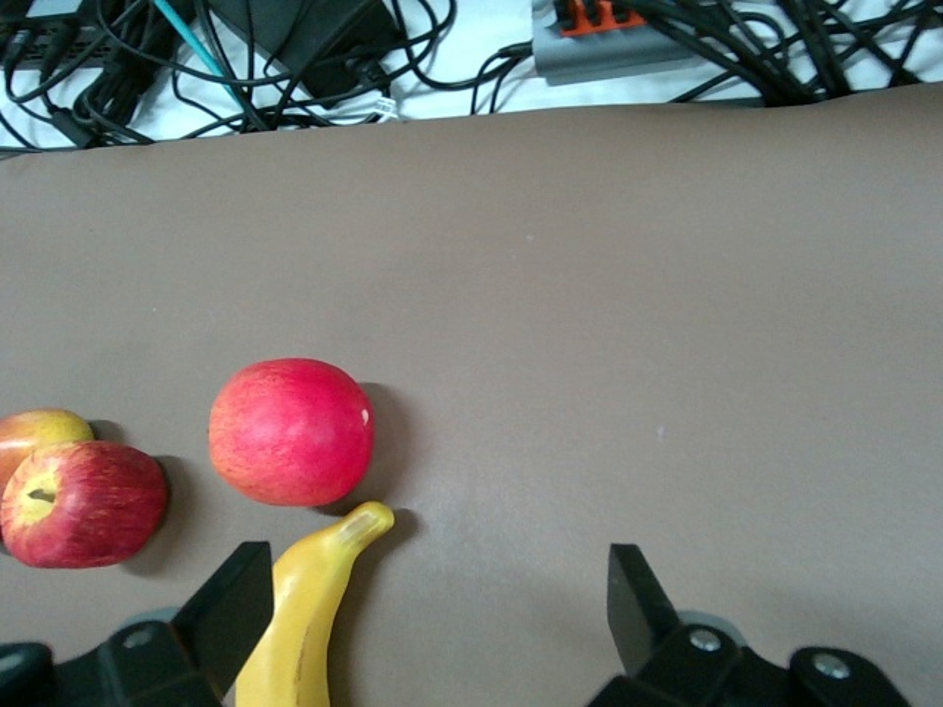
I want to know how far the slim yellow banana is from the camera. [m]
Around 0.248 meters.

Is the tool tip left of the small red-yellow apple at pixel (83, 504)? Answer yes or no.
No

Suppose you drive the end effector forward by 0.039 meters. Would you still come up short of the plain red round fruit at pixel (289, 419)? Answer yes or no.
Yes

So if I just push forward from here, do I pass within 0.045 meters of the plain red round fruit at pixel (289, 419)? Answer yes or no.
No

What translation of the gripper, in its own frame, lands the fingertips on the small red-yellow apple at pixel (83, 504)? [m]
The fingertips will meet the small red-yellow apple at pixel (83, 504) after a gripper-frame move of 0.188 meters to the left, 0.021 meters down and 0.119 meters forward.

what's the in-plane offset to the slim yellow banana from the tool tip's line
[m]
About 0.074 meters to the left and 0.082 meters down.

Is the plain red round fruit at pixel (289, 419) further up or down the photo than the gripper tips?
In the photo, the plain red round fruit at pixel (289, 419) appears further up.

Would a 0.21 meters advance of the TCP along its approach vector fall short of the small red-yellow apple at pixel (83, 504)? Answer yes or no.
No

